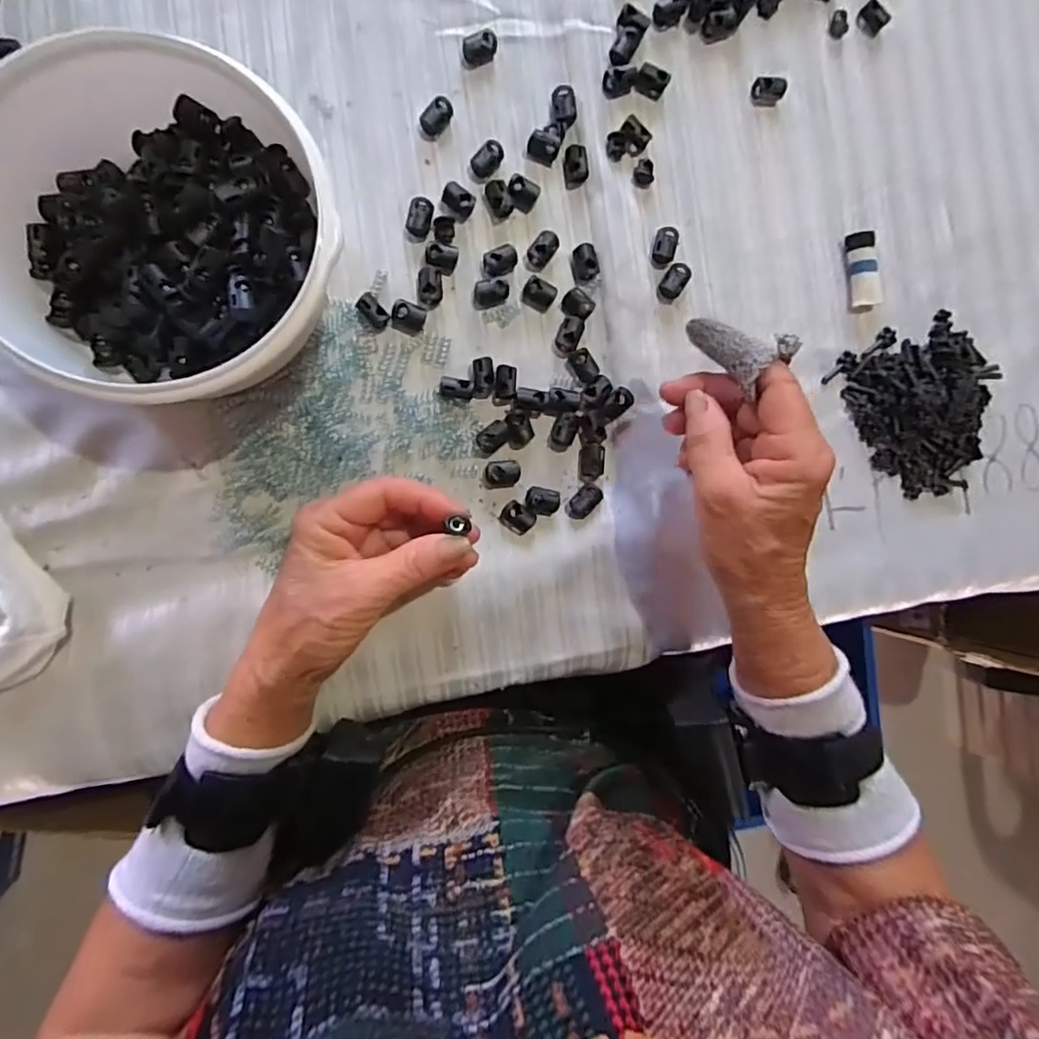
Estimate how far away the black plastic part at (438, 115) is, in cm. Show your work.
Edges: (449, 100), (421, 134)
Real span ~ 2.7 cm
Apparent span = sqrt((449 - 421)**2 + (134 - 100)**2) = 44 px
Focal length ~ 590 px
Depth = focal length * real span / apparent span = 590 * 2.7 / 44 = 36.2 cm
